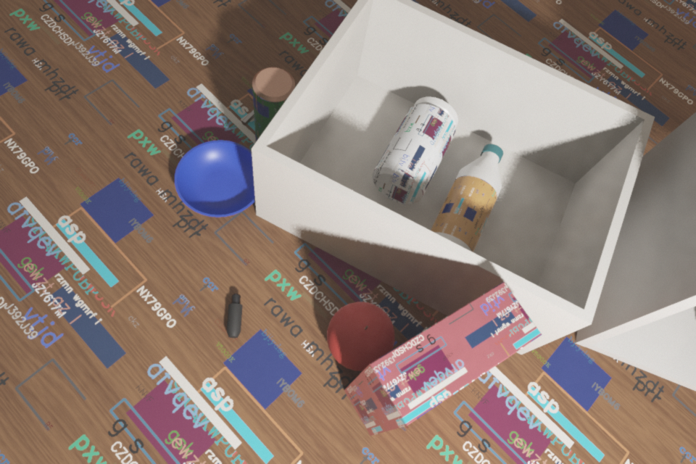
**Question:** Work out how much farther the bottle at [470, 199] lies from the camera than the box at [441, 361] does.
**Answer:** 9 in

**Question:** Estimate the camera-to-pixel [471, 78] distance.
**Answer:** 29 in

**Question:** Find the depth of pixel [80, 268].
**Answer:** 26 in

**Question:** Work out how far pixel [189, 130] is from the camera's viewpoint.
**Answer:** 30 in

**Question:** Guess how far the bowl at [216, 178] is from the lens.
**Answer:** 29 in

